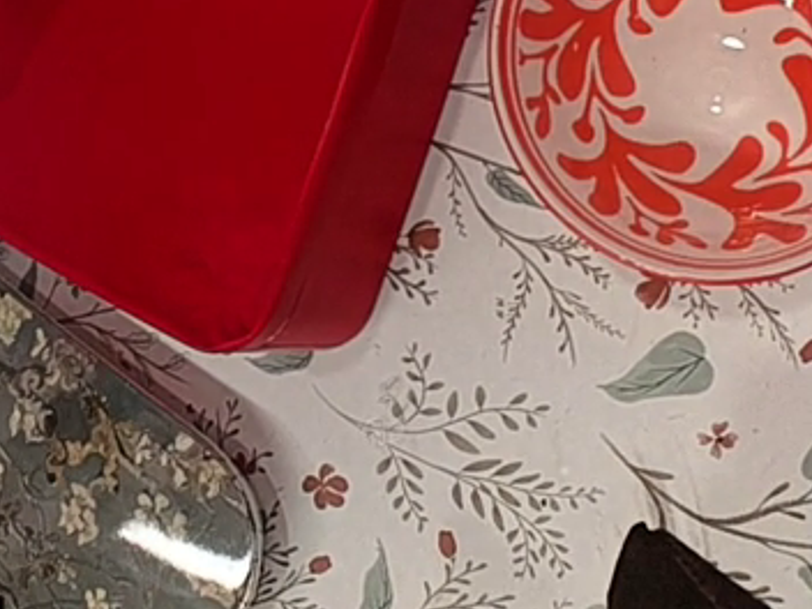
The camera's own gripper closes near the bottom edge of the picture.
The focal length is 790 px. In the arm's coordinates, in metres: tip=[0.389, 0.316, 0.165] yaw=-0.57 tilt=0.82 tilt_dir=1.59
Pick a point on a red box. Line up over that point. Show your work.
Red box: pixel (211, 54)
Where the gripper would land: (564, 448)
Error right in the image ≈ -0.083 m
Error up in the image ≈ 0.122 m
Image right, in the arm's axes = (cos(yaw), sin(yaw)) = (cos(-0.57), sin(-0.57)) = (0.842, -0.540)
Image up, in the arm's axes = (-sin(yaw), cos(yaw)) = (0.540, 0.842)
Move = error right × image right + error up × image up = -0.083 × (0.842, -0.540) + 0.122 × (0.540, 0.842) = (-0.004, 0.148) m
Goal = tip + move = (0.389, 0.316) + (-0.004, 0.148) = (0.385, 0.464) m
Length of the move = √((-0.004)² + 0.148²) = 0.148 m
Lined up before moving (within 0.02 m)? 0.148 ≥ 0.02, so no
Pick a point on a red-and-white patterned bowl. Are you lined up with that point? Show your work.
Red-and-white patterned bowl: pixel (718, 33)
Where the gripper would land: (564, 448)
Error right in the image ≈ 0.060 m
Error up in the image ≈ 0.117 m
Image right, in the arm's axes = (cos(yaw), sin(yaw)) = (cos(-0.57), sin(-0.57)) = (0.842, -0.540)
Image up, in the arm's axes = (-sin(yaw), cos(yaw)) = (0.540, 0.842)
Move = error right × image right + error up × image up = 0.060 × (0.842, -0.540) + 0.117 × (0.540, 0.842) = (0.114, 0.066) m
Goal = tip + move = (0.389, 0.316) + (0.114, 0.066) = (0.503, 0.382) m
Length of the move = √(0.114² + 0.066²) = 0.132 m
Lined up (within 0.02 m)? 0.132 ≥ 0.02, so no
